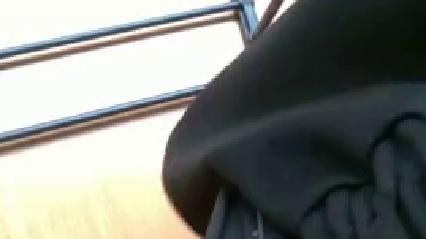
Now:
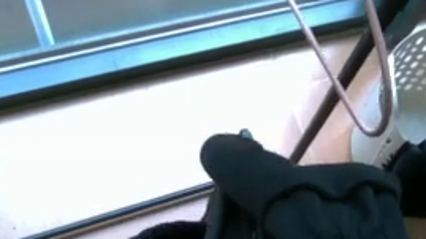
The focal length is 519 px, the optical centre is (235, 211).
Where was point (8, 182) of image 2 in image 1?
out of view
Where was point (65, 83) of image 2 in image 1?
out of view
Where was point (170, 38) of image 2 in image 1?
out of view
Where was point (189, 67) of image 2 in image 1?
out of view
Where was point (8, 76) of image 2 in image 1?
out of view
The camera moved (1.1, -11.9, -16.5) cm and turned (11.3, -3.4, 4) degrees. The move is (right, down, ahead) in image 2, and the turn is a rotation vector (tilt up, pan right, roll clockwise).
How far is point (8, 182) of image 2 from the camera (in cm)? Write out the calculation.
Same point in image 1: out of view, so can't triangulate
Estimated depth: about 126.4 cm
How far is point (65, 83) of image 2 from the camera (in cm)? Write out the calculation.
Same point in image 1: out of view, so can't triangulate
Estimated depth: about 131.7 cm
